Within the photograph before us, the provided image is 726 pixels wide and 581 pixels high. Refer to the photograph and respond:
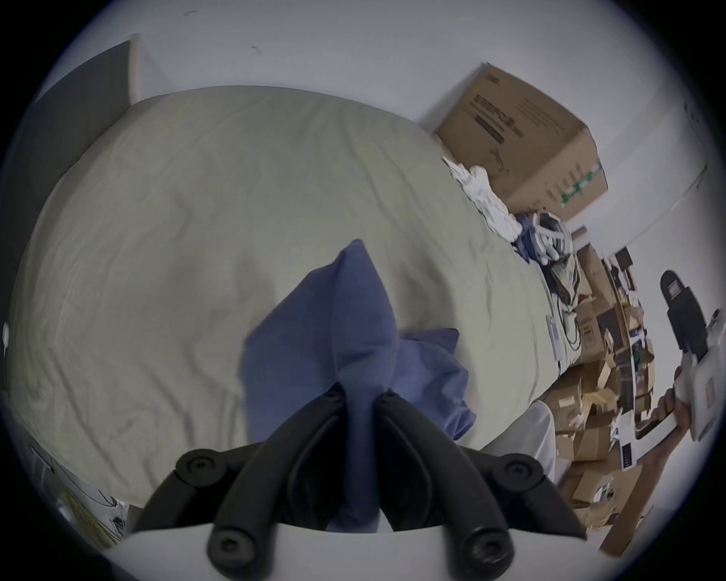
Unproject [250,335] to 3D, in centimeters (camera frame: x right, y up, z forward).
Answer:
(-12.6, -5.0, 21.8)

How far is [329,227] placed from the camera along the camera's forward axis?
322mm

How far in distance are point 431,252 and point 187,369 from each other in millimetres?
418

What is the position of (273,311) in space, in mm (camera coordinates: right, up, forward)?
(-99, -23, 224)

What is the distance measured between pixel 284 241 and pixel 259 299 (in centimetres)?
9.3

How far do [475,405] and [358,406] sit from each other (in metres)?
0.306

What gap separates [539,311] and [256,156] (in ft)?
2.705

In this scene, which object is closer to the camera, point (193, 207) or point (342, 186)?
point (193, 207)

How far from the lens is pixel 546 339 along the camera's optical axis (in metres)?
0.464

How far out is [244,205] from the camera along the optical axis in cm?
28.1

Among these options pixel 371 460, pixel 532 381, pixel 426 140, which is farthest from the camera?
pixel 426 140

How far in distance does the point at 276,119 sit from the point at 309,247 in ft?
1.440

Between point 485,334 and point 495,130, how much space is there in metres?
0.781

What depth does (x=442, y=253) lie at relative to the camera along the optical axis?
0.403m

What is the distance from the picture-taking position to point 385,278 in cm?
32.1

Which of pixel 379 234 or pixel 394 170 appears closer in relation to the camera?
pixel 379 234

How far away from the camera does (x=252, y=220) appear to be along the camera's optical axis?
0.277m

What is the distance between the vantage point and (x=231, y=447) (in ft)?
0.522

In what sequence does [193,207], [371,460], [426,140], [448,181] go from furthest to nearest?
[426,140]
[448,181]
[193,207]
[371,460]

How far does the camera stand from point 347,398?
9.2 cm

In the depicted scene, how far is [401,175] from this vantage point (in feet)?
1.567

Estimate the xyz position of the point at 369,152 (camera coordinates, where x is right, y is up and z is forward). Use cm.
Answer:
(1.8, 35.5, 47.7)

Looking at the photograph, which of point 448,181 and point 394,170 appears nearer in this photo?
point 394,170
